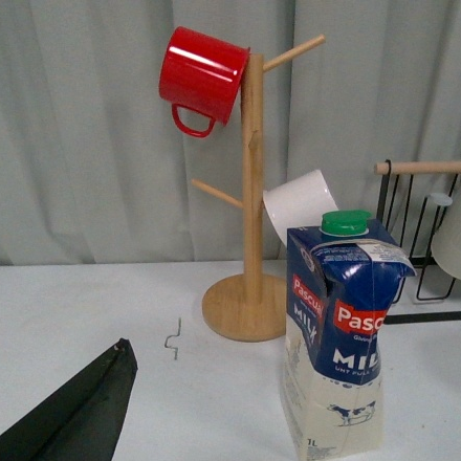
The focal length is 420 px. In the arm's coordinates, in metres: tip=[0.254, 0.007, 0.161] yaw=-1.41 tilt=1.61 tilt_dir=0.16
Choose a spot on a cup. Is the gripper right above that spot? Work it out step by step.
Cup: at (201, 68)
Spot straight below the gripper: below the picture
Gap right in the picture: about -0.058 m
Gap up in the picture: about 0.310 m
Picture right, in the arm's axes = (cos(yaw), sin(yaw)) = (cos(-1.41), sin(-1.41)) = (0.160, -0.987)
Picture up, in the arm's axes = (-sin(yaw), cos(yaw)) = (0.987, 0.160)
Move = gap right * picture right + gap up * picture up = -0.058 * (0.160, -0.987) + 0.310 * (0.987, 0.160) = (0.297, 0.107) m
Target = tip + move = (0.254, 0.007) + (0.297, 0.107) = (0.551, 0.114) m
Distance to move = sqrt(0.297^2 + 0.107^2) = 0.316 m
Lined up (within 0.02 m)? 0.316 >= 0.02, so no
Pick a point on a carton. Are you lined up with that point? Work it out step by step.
Carton: at (344, 280)
Spot straight below the gripper: below the picture
Gap right in the picture: about 0.041 m
Gap up in the picture: about 0.123 m
Picture right, in the arm's axes = (cos(yaw), sin(yaw)) = (cos(-1.41), sin(-1.41)) = (0.160, -0.987)
Picture up, in the arm's axes = (-sin(yaw), cos(yaw)) = (0.987, 0.160)
Move = gap right * picture right + gap up * picture up = 0.041 * (0.160, -0.987) + 0.123 * (0.987, 0.160) = (0.128, -0.021) m
Target = tip + move = (0.254, 0.007) + (0.128, -0.021) = (0.382, -0.014) m
Distance to move = sqrt(0.128^2 + (-0.021)^2) = 0.130 m
Lined up (within 0.02 m)? 0.130 >= 0.02, so no
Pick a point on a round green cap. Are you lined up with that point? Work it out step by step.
Round green cap: at (348, 222)
Spot straight below the gripper: below the picture
Gap right in the picture: about 0.051 m
Gap up in the picture: about 0.170 m
Picture right, in the arm's axes = (cos(yaw), sin(yaw)) = (cos(-1.41), sin(-1.41)) = (0.160, -0.987)
Picture up, in the arm's axes = (-sin(yaw), cos(yaw)) = (0.987, 0.160)
Move = gap right * picture right + gap up * picture up = 0.051 * (0.160, -0.987) + 0.170 * (0.987, 0.160) = (0.176, -0.023) m
Target = tip + move = (0.254, 0.007) + (0.176, -0.023) = (0.430, -0.016) m
Distance to move = sqrt(0.176^2 + (-0.023)^2) = 0.177 m
Lined up (within 0.02 m)? 0.177 >= 0.02, so no
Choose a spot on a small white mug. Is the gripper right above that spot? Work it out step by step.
Small white mug: at (299, 203)
Spot straight below the gripper: below the picture
Gap right in the picture: about 0.034 m
Gap up in the picture: about 0.319 m
Picture right, in the arm's axes = (cos(yaw), sin(yaw)) = (cos(-1.41), sin(-1.41)) = (0.160, -0.987)
Picture up, in the arm's axes = (-sin(yaw), cos(yaw)) = (0.987, 0.160)
Move = gap right * picture right + gap up * picture up = 0.034 * (0.160, -0.987) + 0.319 * (0.987, 0.160) = (0.320, 0.017) m
Target = tip + move = (0.254, 0.007) + (0.320, 0.017) = (0.574, 0.024) m
Distance to move = sqrt(0.320^2 + 0.017^2) = 0.320 m
Lined up (within 0.02 m)? 0.320 >= 0.02, so no
